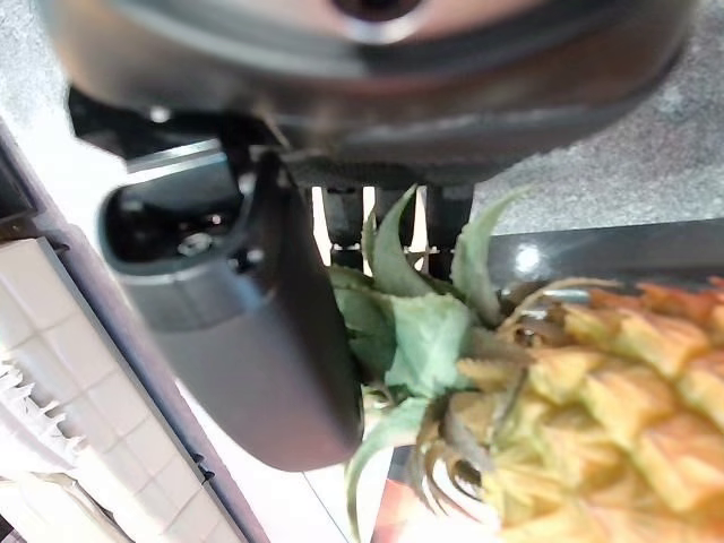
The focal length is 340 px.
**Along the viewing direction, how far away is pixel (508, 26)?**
4.2 cm.

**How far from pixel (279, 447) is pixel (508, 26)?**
9.4 cm.

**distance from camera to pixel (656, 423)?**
7.0 cm.

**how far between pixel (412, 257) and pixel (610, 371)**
6.2 cm.

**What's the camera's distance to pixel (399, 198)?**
11.4 cm.

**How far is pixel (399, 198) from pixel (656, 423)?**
8.7 cm.

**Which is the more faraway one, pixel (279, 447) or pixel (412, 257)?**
Pixel (412, 257).

